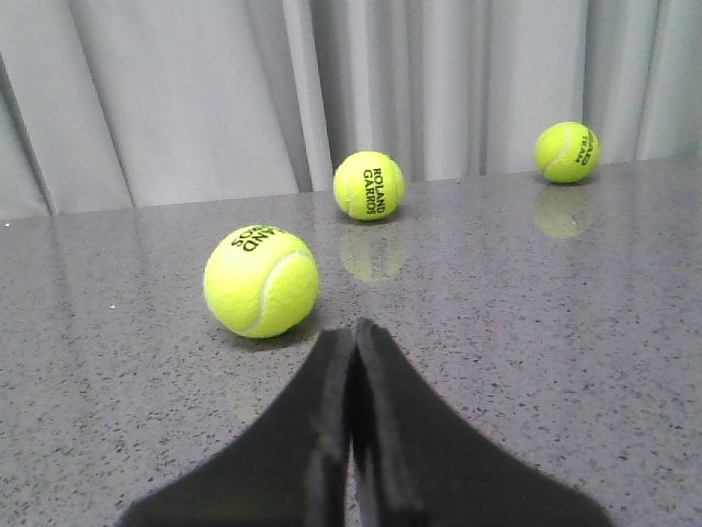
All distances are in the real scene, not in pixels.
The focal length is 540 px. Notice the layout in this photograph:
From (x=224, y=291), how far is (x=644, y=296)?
0.26 metres

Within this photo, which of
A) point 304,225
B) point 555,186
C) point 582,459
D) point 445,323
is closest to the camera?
point 582,459

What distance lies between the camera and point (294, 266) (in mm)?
313

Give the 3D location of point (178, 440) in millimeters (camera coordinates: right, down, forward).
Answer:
(-81, 94, 252)

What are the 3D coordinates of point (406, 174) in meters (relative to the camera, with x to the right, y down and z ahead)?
(0.070, -0.083, 0.686)

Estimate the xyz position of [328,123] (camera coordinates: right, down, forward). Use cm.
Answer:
(-2.9, -14.1, 65.7)

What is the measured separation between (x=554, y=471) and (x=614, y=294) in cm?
16.9

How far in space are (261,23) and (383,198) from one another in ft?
0.88

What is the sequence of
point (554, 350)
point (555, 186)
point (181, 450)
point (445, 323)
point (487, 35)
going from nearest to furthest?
point (181, 450), point (554, 350), point (445, 323), point (555, 186), point (487, 35)

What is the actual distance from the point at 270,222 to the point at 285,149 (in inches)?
5.08

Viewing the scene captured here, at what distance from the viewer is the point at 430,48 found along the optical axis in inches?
24.39

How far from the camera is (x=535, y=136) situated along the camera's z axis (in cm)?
65.7

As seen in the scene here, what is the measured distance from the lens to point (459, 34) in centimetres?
61.2

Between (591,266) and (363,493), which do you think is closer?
(363,493)

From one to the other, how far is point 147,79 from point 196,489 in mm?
625

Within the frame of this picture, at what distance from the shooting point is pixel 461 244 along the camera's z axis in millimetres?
454

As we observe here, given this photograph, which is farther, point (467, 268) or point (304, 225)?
point (304, 225)

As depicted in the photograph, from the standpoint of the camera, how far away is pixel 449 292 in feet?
1.22

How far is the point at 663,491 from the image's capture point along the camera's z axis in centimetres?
20.2

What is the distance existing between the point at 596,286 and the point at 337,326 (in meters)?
0.18

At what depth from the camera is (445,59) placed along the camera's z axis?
61.8 centimetres

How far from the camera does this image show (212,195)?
0.66 meters

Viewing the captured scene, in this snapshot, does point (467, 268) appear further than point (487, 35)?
No
